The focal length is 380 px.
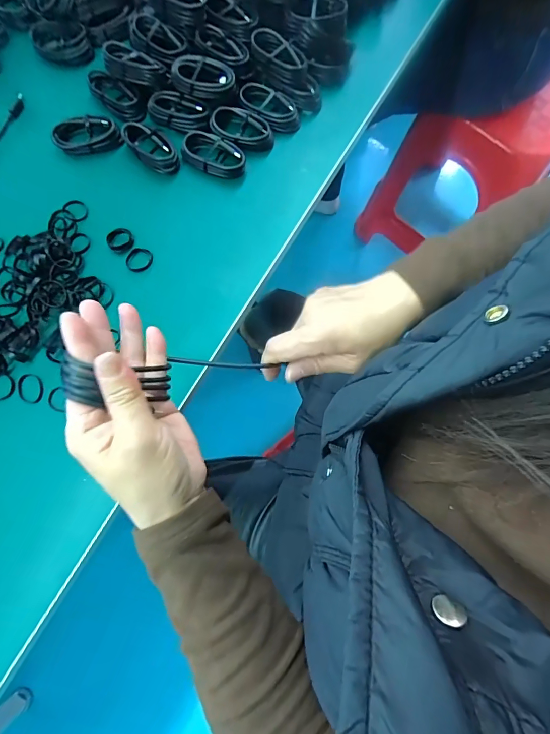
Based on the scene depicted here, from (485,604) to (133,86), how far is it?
55.0 cm

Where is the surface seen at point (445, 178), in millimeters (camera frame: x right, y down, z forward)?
(547, -602, 1205)

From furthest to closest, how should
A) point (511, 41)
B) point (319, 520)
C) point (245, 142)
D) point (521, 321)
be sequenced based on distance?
point (511, 41) → point (245, 142) → point (319, 520) → point (521, 321)

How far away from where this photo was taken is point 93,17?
446 mm

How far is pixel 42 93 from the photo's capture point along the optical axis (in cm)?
44.1

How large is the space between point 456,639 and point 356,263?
1.217 metres

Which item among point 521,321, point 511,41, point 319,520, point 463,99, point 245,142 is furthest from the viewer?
point 463,99

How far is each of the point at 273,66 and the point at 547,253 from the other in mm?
400

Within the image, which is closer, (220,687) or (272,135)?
(220,687)

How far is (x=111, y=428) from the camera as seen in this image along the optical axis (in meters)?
0.229

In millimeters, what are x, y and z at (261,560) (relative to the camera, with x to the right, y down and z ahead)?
(-17, 245, 478)

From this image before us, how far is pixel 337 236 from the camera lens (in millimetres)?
1218

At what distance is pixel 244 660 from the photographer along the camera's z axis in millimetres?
236

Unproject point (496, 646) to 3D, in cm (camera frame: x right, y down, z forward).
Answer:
(6.6, 8.3, 11.2)

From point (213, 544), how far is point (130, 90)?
48.7 cm

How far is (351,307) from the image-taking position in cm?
28.2

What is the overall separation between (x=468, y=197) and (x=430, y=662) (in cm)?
138.7

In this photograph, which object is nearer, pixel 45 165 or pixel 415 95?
pixel 45 165

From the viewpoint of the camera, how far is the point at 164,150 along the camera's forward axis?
42.3cm

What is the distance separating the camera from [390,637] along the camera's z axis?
9.9cm

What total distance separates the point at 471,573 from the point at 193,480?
6.66 inches

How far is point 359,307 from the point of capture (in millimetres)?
281

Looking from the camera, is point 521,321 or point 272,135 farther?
point 272,135
